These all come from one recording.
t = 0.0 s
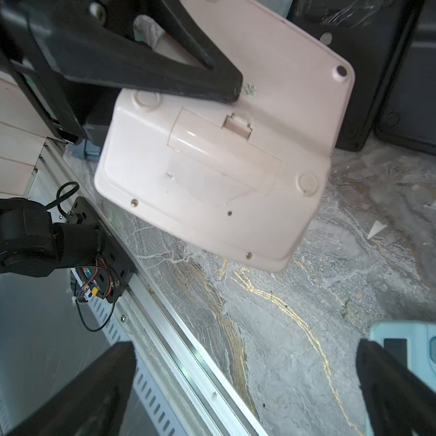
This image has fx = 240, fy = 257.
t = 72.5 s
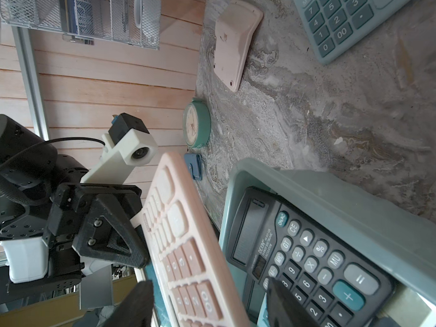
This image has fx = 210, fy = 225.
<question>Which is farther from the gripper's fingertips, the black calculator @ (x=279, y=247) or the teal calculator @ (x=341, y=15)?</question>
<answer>teal calculator</answer>
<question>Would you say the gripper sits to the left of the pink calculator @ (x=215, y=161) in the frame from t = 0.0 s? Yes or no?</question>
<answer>No.</answer>
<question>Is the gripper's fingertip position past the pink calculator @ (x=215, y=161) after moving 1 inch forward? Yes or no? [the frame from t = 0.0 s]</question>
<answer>No.</answer>
